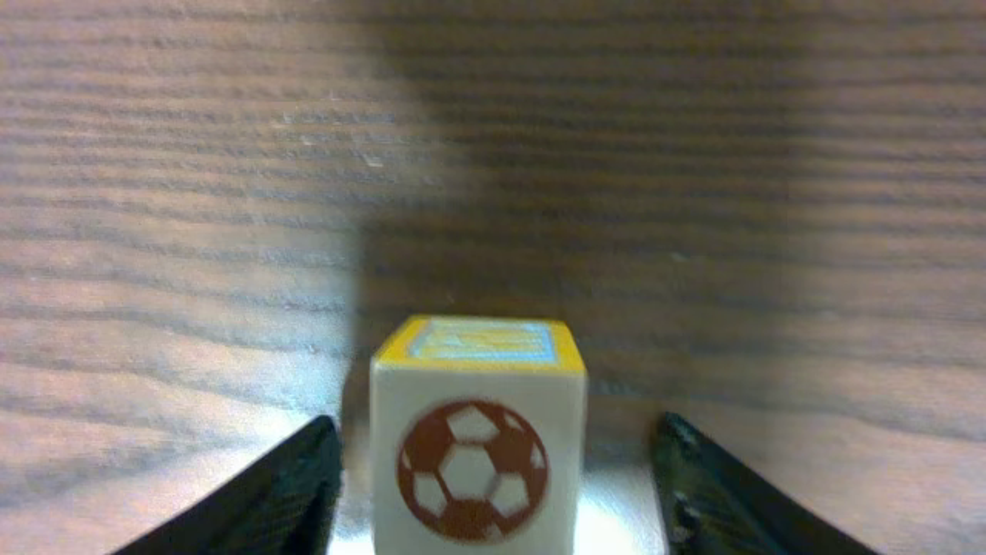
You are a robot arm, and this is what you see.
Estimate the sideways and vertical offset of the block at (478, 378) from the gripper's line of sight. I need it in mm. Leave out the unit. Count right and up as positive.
(-1, +30)
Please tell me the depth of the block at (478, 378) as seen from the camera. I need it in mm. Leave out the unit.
68
